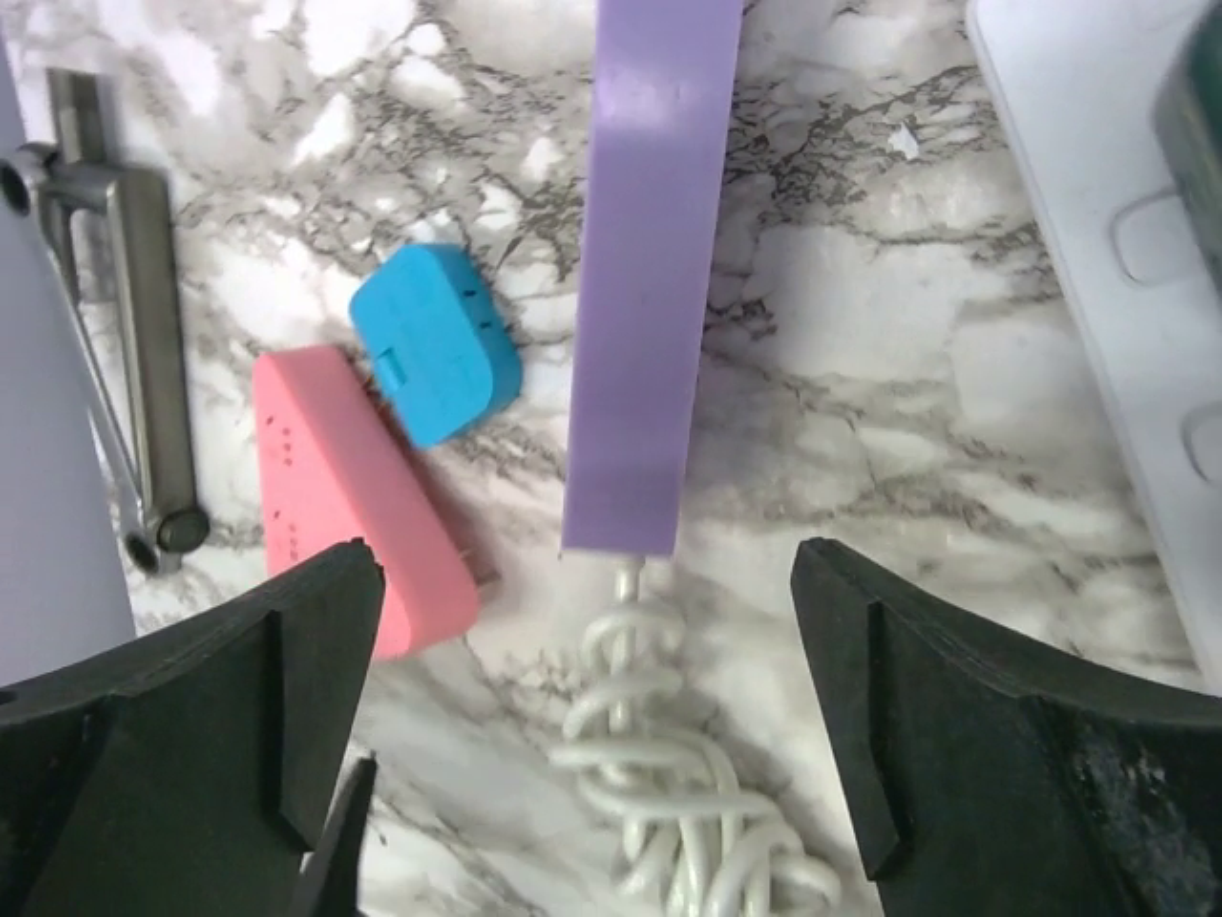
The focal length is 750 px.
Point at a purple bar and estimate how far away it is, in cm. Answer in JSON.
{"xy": [669, 52], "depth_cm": 15.9}
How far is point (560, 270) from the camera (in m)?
0.247
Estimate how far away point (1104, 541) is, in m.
0.184
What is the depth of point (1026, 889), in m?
0.071
